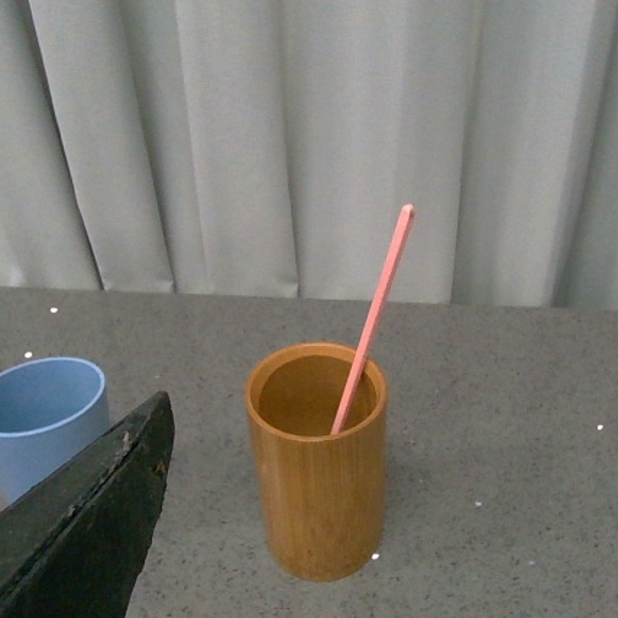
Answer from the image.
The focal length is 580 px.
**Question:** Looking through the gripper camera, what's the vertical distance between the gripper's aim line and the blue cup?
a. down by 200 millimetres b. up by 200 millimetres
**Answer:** a

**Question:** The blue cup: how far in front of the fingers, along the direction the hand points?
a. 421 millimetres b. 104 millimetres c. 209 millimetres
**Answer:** c

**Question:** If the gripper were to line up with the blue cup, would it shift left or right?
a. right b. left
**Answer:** b

